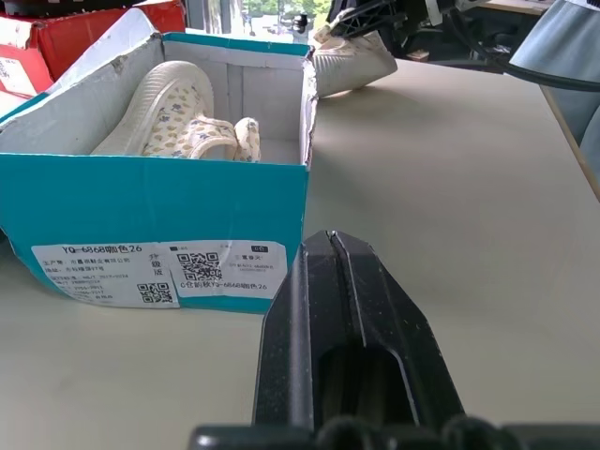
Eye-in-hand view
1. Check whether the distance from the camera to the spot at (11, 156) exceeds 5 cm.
Yes.
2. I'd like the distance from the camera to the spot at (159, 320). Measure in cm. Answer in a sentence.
In this image, the depth of the spot at (159, 320) is roughly 17.6 cm.
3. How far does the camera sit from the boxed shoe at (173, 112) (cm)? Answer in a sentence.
Along the camera's viewing axis, the boxed shoe at (173, 112) is 21.5 cm out.
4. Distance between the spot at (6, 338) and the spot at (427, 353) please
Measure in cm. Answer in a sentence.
A straight line from the spot at (6, 338) to the spot at (427, 353) would be 18.6 cm long.
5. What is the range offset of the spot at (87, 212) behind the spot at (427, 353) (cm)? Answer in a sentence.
The depth gap between the spot at (427, 353) and the farther spot at (87, 212) is 7.7 cm.
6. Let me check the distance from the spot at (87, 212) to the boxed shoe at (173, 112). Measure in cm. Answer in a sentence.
The straight-line distance between the spot at (87, 212) and the boxed shoe at (173, 112) is 9.9 cm.
